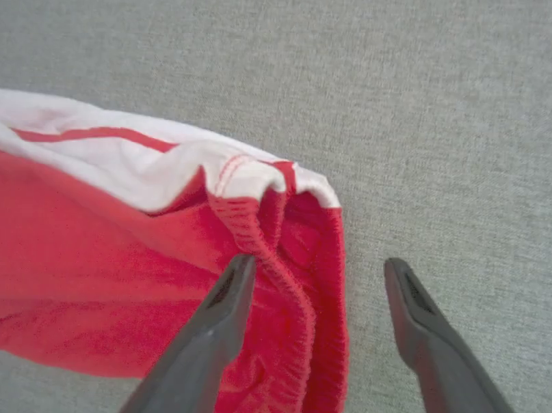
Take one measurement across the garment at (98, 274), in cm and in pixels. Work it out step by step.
Real size ≈ 12.2 cm
Edge pixels: (75, 370), (137, 114)
Apparent size = √((137 − 75)² + (370 − 114)²) = 263 px
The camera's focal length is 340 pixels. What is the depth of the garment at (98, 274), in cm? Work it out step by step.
Distance from the camera = focal length × real size ÷ apparent size = 340 × 12.2 ÷ 263 = 15.8 cm
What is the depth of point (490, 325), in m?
0.133
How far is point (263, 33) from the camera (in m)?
0.166
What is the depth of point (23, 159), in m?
0.151
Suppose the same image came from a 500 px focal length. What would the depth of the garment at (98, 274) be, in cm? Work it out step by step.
Distance from the camera = focal length × real size ÷ apparent size = 500 × 12.2 ÷ 263 = 23.2 cm
